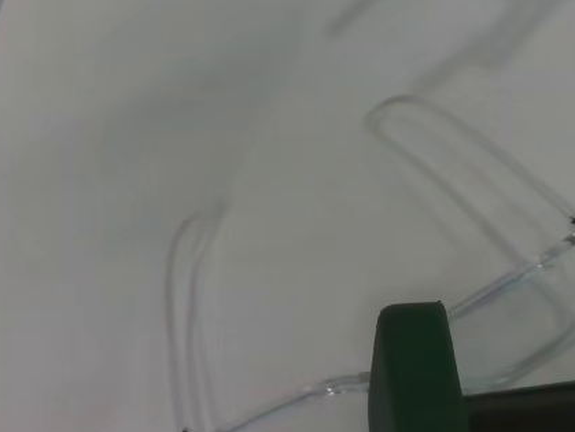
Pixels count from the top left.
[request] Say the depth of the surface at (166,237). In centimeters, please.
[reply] 38.8 centimeters
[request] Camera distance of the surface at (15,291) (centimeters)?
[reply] 41.6 centimeters
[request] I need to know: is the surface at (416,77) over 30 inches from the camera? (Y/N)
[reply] N
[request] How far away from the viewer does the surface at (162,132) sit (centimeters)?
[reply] 43.2 centimeters
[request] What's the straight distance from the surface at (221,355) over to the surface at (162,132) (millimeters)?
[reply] 144 millimeters
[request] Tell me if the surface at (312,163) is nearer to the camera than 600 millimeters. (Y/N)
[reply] Y
